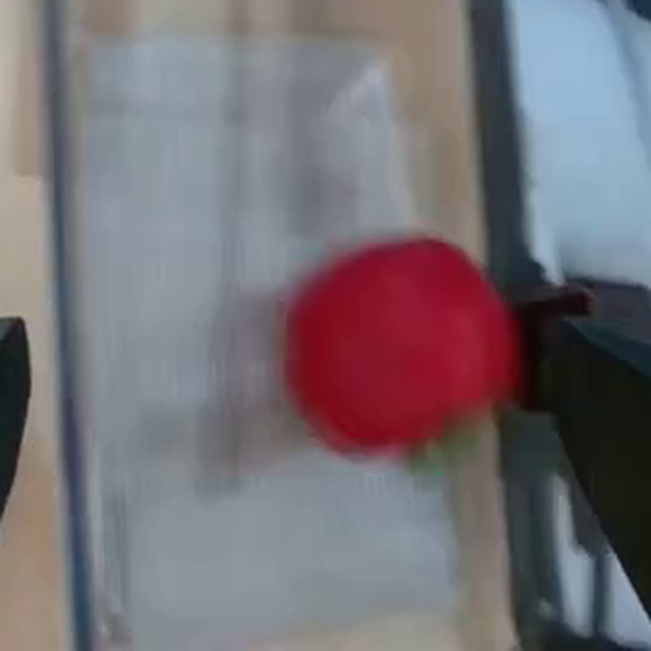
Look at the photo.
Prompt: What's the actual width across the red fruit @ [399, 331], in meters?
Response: 0.072

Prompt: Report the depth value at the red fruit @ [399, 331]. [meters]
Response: 0.232

